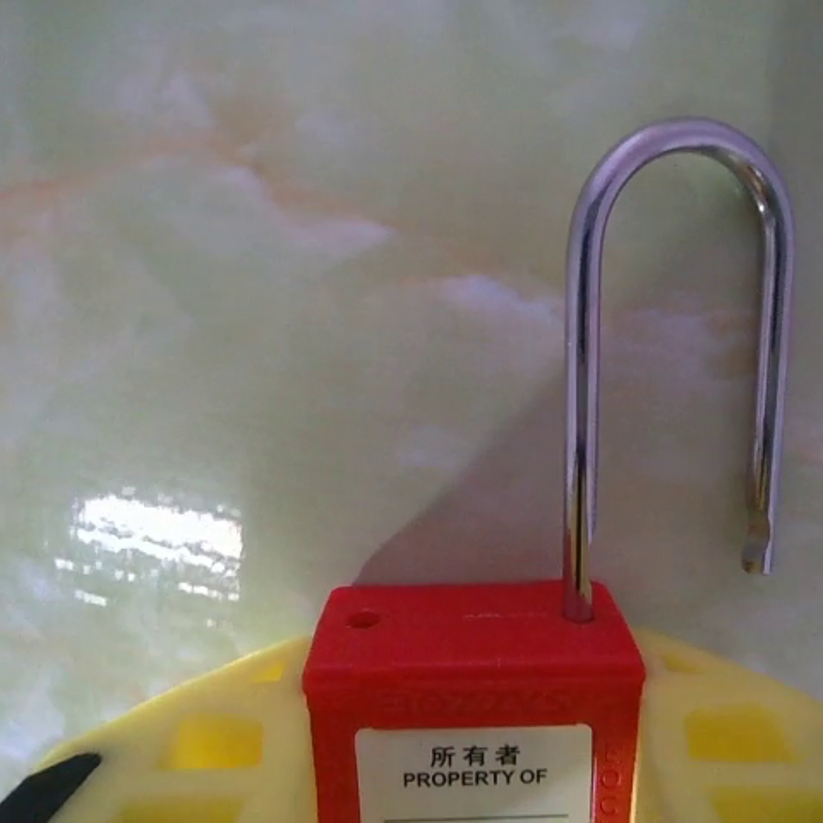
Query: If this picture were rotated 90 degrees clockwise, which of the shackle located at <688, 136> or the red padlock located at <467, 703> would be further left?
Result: the red padlock
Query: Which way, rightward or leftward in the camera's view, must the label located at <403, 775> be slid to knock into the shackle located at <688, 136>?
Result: rightward
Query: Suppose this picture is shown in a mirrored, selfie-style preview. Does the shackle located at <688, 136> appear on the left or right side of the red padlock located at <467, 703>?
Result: left
